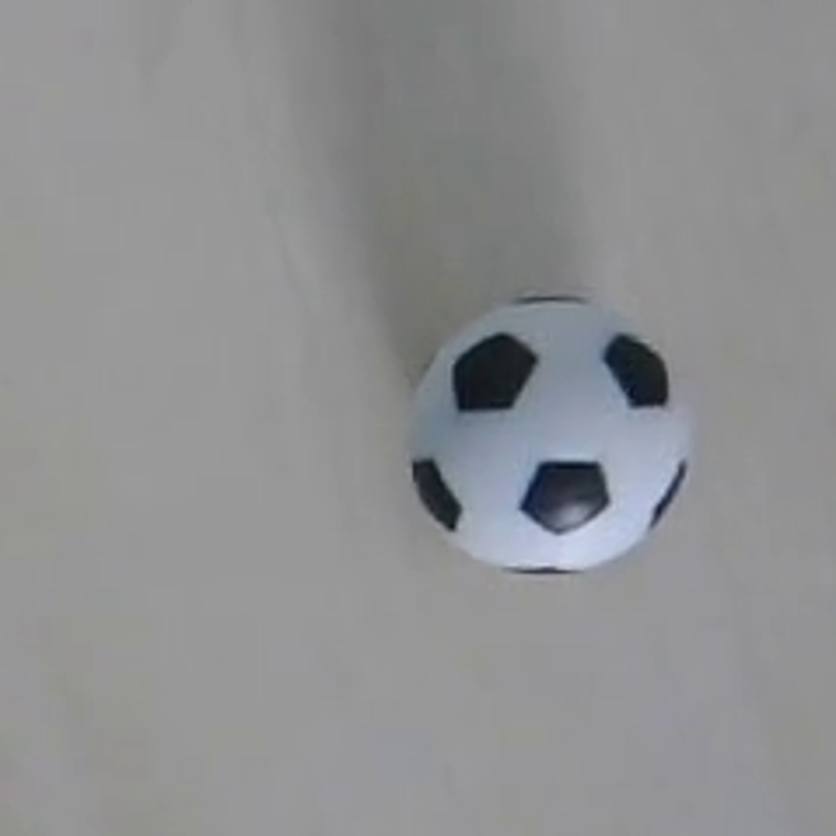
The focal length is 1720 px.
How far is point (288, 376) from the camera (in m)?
0.241
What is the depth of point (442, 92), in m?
0.240
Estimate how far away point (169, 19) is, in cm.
24.0
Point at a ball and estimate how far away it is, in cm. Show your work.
Location: (550, 431)
Opposite edges: (448, 341), (646, 539)
Apparent size = √((646 − 448)² + (539 − 341)²) = 280 px
Actual size ≈ 3.5 cm
Distance from the camera = focal length × actual size ÷ apparent size = 1720 × 3.5 ÷ 280 = 21.5 cm
